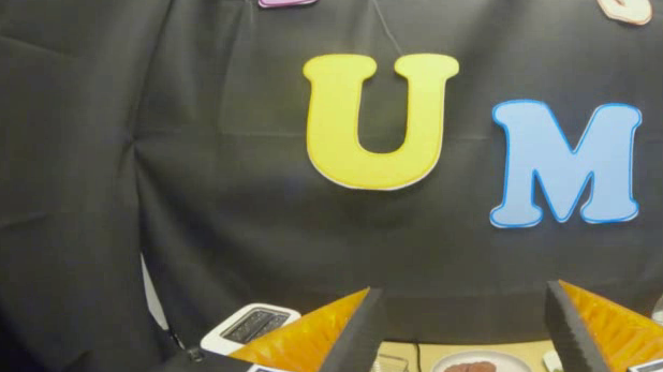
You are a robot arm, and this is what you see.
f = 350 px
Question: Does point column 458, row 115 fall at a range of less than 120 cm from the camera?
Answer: Yes.

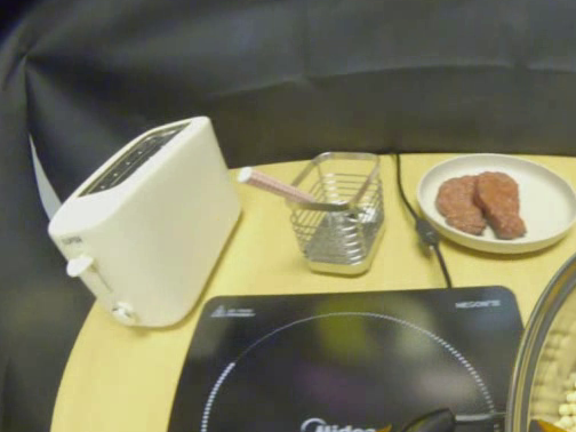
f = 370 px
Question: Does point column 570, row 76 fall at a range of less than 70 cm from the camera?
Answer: Yes.

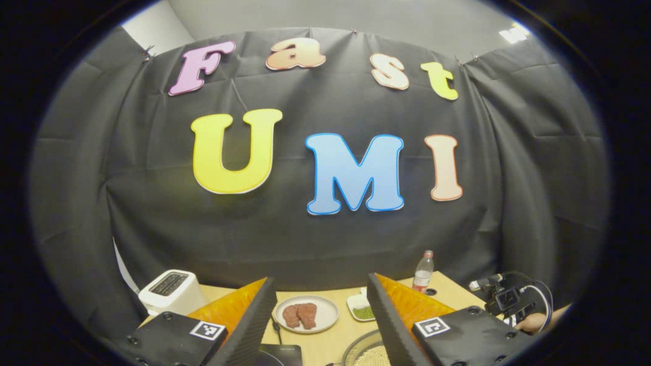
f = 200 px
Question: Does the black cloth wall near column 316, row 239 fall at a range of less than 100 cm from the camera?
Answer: Yes.

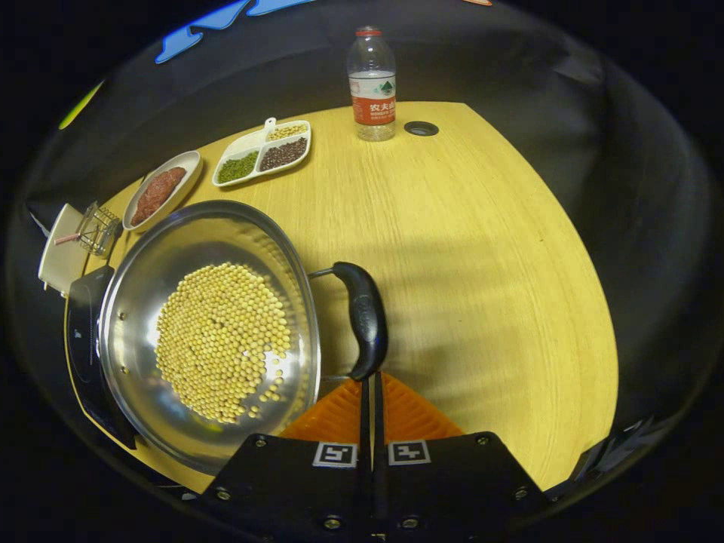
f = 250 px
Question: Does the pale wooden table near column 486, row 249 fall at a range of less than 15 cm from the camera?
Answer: No.

